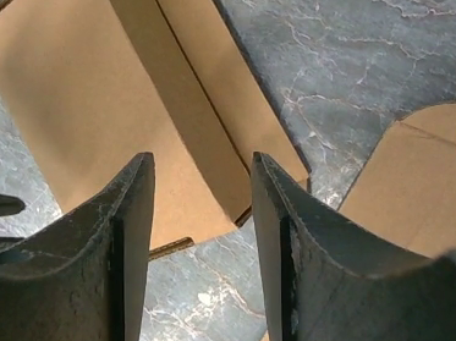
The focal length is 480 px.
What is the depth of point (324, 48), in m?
0.18
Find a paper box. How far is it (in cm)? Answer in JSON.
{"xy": [114, 61], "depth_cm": 18.6}
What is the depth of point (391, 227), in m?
0.18
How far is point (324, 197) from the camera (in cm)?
19.4
